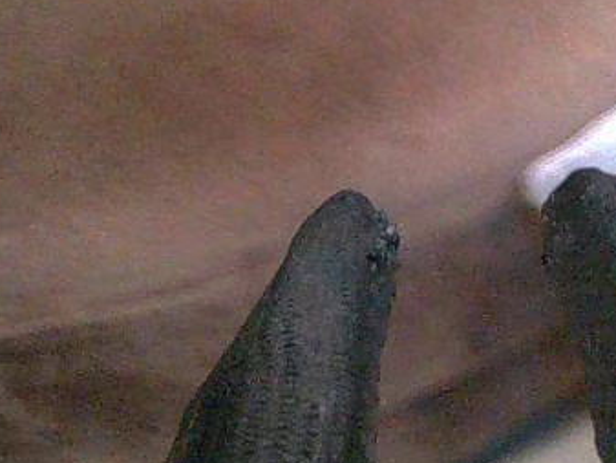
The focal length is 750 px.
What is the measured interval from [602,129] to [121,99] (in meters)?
0.196

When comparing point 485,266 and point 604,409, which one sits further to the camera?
point 485,266

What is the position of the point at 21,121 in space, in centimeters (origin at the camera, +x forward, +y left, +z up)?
(31.2, 11.3, 4.4)

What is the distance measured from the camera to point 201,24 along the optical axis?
0.326 metres

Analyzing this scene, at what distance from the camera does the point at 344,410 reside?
0.065 m

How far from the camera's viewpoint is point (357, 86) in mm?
303

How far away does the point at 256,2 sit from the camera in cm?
33.0

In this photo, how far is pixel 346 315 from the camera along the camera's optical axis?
7.3cm

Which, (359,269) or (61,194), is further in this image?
(61,194)

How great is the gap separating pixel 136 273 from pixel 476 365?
170mm

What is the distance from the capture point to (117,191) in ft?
0.970

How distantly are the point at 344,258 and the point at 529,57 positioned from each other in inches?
10.22

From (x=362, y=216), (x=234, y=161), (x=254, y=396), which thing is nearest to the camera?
(x=254, y=396)

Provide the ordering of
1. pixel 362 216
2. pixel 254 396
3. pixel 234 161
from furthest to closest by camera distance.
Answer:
pixel 234 161, pixel 362 216, pixel 254 396

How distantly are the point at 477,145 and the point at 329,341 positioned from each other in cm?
24.4

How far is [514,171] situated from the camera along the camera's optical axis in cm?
30.2

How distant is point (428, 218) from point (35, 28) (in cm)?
19.2

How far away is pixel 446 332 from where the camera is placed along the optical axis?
0.339m

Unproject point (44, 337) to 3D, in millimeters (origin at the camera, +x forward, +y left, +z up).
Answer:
(308, 100, -40)

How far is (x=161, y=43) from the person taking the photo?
0.323 m

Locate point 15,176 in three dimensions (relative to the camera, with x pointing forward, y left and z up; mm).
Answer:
(303, 111, 22)

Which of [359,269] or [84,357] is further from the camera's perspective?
[84,357]

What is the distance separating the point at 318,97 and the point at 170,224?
0.249 feet
